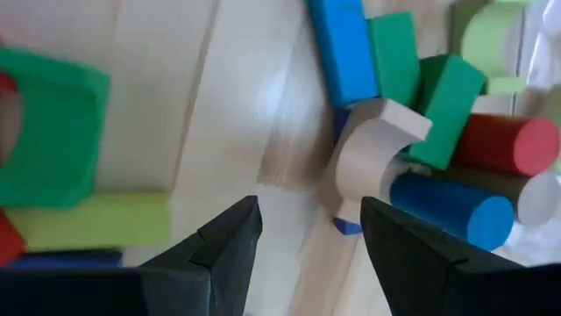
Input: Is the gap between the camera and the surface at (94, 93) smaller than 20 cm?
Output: Yes.
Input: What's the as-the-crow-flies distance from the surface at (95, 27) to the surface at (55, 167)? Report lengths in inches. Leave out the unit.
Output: 3
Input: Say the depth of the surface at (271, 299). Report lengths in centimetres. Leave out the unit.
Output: 18
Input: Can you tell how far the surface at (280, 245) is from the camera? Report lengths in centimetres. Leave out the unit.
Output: 18
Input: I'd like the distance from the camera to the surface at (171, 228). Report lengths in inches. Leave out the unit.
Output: 6
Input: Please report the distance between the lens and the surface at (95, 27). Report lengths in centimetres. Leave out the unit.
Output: 13
